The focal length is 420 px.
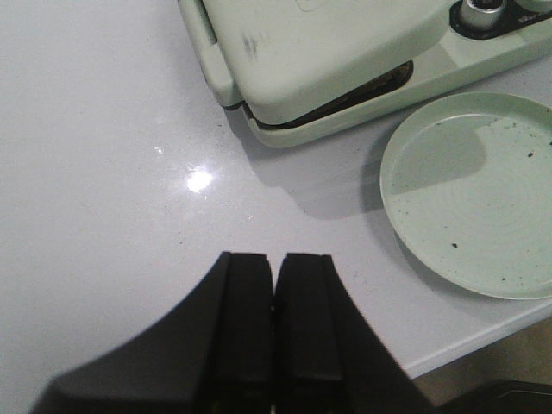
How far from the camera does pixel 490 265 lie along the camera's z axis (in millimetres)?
333

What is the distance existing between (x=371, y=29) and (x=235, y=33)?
106mm

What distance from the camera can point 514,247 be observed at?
13.27 inches

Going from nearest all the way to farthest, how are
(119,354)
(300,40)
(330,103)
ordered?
1. (119,354)
2. (300,40)
3. (330,103)

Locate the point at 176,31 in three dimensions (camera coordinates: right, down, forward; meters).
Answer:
(-0.115, -0.179, 0.487)

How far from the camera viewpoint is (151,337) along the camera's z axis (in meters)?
0.07

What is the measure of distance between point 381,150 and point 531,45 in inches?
5.85

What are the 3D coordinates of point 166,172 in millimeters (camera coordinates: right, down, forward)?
(-106, -14, 408)

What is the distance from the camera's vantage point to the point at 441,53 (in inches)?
14.13

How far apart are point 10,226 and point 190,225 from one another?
172mm

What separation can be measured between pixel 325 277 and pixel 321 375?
34mm

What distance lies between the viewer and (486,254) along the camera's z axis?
0.34 m

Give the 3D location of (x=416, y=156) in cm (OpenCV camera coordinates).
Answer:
(12.5, -2.8, 38.0)

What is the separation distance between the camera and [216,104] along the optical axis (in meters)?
0.44

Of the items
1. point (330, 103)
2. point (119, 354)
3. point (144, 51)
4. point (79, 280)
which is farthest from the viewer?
point (144, 51)

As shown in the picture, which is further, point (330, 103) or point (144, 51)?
point (144, 51)

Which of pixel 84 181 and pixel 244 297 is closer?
pixel 244 297

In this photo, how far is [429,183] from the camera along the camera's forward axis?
0.37 m

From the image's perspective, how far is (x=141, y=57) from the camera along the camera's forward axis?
47.5 cm

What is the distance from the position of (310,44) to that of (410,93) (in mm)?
102

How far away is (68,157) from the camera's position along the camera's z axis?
0.43 meters

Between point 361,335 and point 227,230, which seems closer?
point 361,335

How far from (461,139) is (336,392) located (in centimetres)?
35.9
